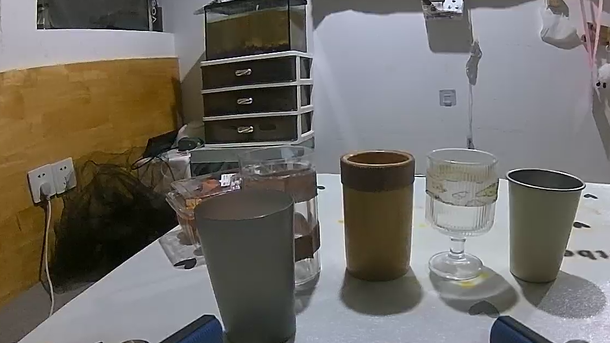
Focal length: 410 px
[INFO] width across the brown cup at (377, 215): 68 mm
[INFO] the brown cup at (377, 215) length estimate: 134 mm
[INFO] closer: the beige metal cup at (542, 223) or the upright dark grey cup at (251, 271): the upright dark grey cup
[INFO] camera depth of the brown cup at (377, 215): 380 mm
